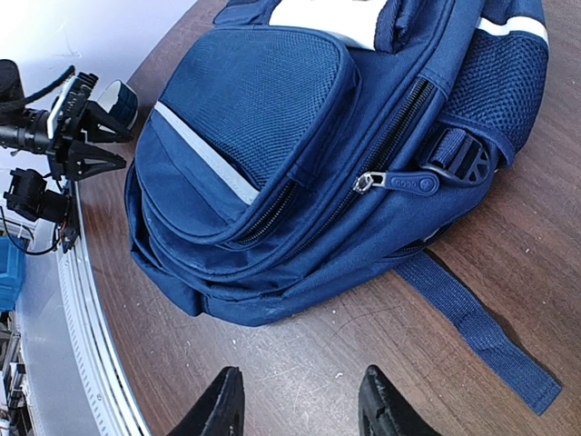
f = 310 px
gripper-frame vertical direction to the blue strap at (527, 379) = down
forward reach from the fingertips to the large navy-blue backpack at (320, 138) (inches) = 4
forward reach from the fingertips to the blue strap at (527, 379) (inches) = 1
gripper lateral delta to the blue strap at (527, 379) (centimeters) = 15 to the right
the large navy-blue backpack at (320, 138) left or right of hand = right
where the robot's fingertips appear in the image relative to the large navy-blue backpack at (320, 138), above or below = below
